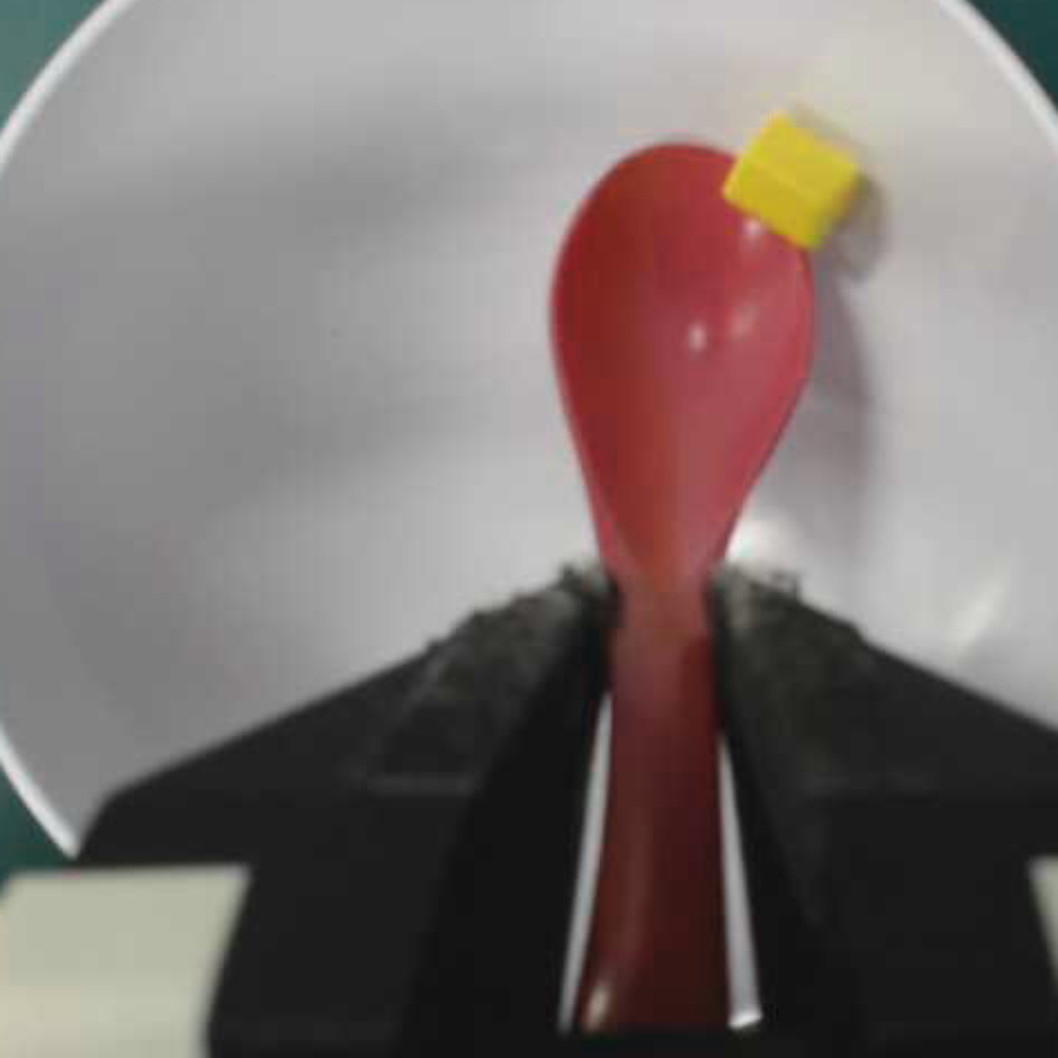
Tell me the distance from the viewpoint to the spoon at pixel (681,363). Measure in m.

I'd say 0.18m.

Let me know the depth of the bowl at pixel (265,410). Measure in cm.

That's 22cm.

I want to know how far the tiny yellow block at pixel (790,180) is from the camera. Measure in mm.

Its depth is about 195mm.

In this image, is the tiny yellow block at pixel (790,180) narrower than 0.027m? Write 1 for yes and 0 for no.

1

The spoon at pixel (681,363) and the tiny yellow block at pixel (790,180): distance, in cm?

3cm

